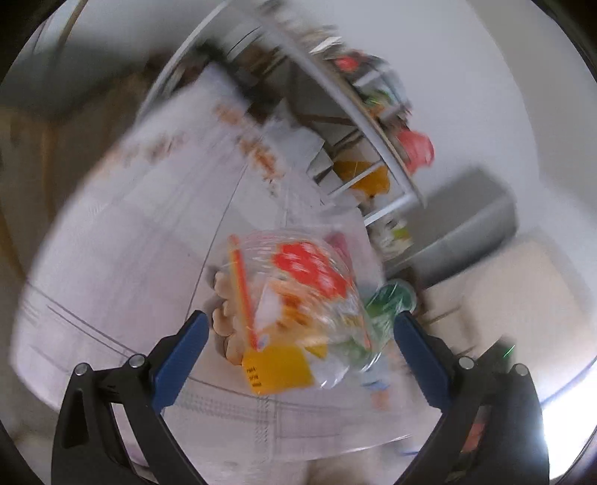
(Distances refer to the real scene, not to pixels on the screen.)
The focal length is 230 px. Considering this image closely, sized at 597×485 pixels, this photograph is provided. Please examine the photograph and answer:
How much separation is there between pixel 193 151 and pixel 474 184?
95.77 inches

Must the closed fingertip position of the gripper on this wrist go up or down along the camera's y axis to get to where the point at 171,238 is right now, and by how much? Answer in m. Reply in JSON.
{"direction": "up", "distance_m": 0.045}

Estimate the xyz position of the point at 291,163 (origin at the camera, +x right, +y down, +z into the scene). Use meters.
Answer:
(-0.016, -0.215, 0.548)

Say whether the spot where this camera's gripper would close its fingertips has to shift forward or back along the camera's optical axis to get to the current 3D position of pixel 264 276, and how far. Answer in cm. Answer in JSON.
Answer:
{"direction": "forward", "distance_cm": 2.6}

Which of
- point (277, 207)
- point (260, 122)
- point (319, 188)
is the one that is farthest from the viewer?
point (260, 122)

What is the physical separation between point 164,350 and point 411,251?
2.13m

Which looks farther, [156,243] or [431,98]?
[431,98]

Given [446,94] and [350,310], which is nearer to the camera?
[350,310]

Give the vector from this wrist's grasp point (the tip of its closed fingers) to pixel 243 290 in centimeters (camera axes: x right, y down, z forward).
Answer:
(-3.5, -0.9, 1.6)

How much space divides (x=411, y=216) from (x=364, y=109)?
1.81 metres

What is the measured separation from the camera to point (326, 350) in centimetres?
15.0

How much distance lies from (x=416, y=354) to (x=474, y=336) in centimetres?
188.4

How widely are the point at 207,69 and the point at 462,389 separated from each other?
43.71 inches

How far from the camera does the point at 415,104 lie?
155.2 cm

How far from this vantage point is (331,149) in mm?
1565

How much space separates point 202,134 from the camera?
11.91 inches

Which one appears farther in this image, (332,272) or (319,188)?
(319,188)

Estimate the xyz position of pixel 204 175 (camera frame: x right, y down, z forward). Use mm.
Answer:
(-117, -93, 260)

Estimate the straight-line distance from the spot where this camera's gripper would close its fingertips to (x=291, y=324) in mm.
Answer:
14

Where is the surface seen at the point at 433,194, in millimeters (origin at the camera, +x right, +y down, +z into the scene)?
(1434, -585, 2093)

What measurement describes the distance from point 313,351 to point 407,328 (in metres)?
0.07

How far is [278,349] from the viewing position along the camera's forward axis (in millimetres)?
139

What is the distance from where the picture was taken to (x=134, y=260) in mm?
143

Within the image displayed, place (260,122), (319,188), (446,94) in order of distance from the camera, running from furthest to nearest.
(446,94), (260,122), (319,188)

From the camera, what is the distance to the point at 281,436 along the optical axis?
15.8cm

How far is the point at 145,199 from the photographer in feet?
0.57

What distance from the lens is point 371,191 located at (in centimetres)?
184.1
